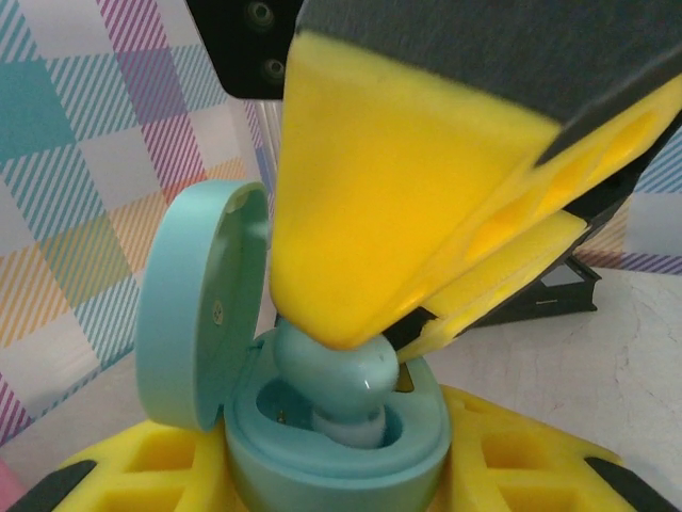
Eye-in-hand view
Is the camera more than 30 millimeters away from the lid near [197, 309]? Yes.
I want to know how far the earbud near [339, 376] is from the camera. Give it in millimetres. 61 millimeters.
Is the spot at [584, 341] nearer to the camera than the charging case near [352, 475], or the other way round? The charging case near [352, 475].
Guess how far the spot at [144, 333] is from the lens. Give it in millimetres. 53 millimeters.
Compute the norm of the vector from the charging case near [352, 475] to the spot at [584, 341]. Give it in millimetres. 447 millimeters.
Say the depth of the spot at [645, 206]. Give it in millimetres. 552 millimeters.
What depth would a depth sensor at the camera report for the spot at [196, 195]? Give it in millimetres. 60 millimeters.
